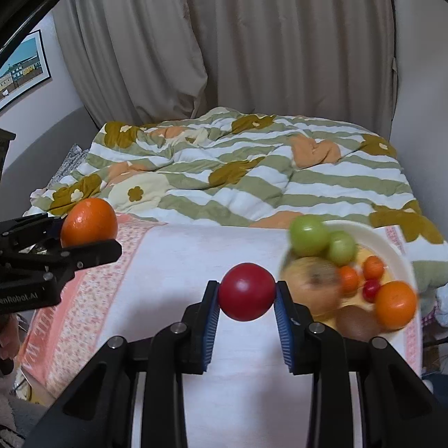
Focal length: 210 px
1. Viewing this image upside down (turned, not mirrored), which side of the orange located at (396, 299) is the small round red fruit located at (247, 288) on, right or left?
right
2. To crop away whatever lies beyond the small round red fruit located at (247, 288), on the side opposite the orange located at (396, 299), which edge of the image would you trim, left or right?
left
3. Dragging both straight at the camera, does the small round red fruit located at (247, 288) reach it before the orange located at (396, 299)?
yes
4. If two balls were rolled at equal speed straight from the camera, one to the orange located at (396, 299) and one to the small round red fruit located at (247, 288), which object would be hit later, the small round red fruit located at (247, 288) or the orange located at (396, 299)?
the orange
